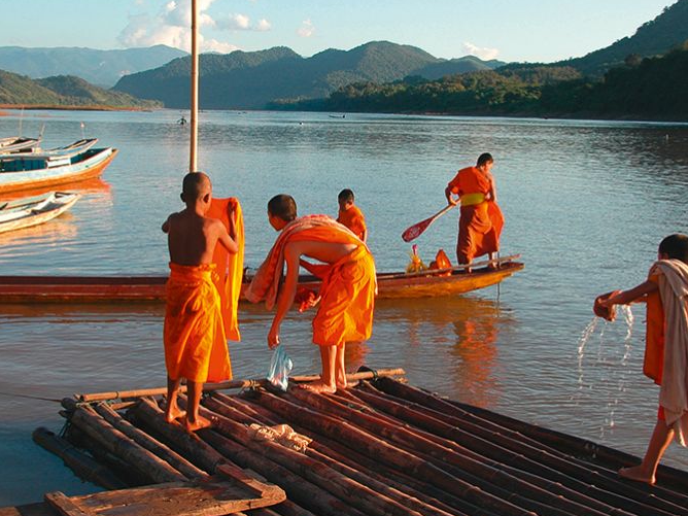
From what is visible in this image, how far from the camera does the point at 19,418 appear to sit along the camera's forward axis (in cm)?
717

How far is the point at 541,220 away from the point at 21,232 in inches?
441

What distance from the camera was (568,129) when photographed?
237 feet

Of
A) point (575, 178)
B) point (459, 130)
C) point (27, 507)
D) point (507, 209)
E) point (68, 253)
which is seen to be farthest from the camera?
point (459, 130)

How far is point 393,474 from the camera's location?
16.7 ft

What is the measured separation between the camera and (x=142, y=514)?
4.40 metres

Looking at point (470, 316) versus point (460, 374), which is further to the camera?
point (470, 316)

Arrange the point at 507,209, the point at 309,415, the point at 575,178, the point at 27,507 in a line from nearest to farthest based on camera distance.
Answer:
the point at 27,507 → the point at 309,415 → the point at 507,209 → the point at 575,178

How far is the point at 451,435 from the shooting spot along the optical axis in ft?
18.6

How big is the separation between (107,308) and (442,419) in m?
6.07

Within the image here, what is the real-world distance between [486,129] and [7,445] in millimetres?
71255

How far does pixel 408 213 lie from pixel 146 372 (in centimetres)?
1408

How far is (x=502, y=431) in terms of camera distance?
19.0 ft

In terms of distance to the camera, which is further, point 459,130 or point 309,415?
point 459,130

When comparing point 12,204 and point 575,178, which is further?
point 575,178

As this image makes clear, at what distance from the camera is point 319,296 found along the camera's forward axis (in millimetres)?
6536

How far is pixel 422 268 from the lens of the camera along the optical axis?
1193 centimetres

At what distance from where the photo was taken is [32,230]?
17.6 m

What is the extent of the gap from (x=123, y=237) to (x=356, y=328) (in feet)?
40.1

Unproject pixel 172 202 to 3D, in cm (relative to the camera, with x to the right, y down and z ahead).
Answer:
(-454, -147, 2428)

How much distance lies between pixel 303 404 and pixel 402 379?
1367 mm

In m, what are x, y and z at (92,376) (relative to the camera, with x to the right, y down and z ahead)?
(-2.34, 1.10, 8.51)

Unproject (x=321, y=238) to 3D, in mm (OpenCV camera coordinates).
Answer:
(-149, -131, 6174)
